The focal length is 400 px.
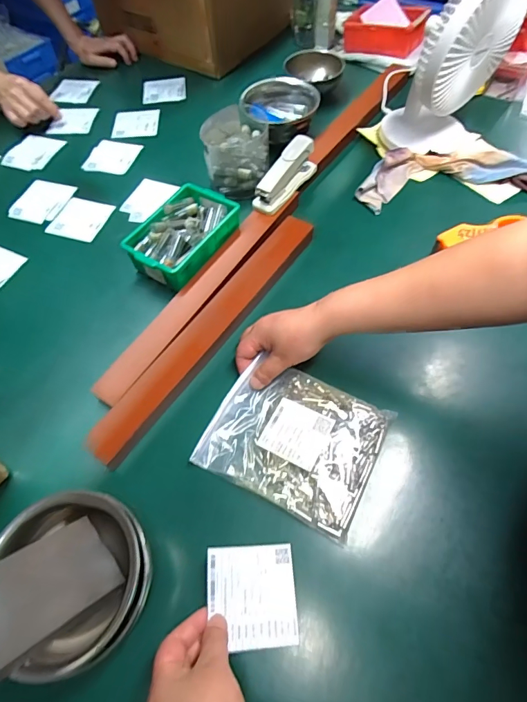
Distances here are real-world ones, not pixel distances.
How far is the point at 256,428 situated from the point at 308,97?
0.574 m

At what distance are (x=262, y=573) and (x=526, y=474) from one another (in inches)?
10.99

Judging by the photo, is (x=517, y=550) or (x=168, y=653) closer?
(x=168, y=653)

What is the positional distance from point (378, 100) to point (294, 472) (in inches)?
26.15

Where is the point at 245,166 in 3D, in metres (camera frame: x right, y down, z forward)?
(-0.027, -0.276, 0.602)

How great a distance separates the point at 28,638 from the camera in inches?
10.92

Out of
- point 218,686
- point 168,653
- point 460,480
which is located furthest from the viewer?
point 460,480

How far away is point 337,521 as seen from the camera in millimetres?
384

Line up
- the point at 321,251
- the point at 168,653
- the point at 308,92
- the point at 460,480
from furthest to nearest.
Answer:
1. the point at 308,92
2. the point at 321,251
3. the point at 460,480
4. the point at 168,653

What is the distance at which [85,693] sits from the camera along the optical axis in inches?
13.40

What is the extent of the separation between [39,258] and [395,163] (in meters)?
0.552

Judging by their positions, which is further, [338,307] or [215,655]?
[338,307]

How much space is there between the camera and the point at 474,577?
1.214 ft

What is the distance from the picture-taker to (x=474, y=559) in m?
0.379

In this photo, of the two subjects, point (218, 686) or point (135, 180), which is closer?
point (218, 686)

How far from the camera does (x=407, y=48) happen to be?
2.578 feet

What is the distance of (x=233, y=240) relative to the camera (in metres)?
0.567

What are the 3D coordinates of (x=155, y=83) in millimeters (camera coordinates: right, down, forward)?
(-220, -549, 826)

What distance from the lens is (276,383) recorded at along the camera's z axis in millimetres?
466

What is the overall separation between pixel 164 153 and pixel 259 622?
2.410 ft

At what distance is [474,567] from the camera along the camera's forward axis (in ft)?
1.229

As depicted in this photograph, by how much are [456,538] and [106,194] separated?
27.71 inches

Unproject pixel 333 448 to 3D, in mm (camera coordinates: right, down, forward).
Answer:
(72, 100, 414)
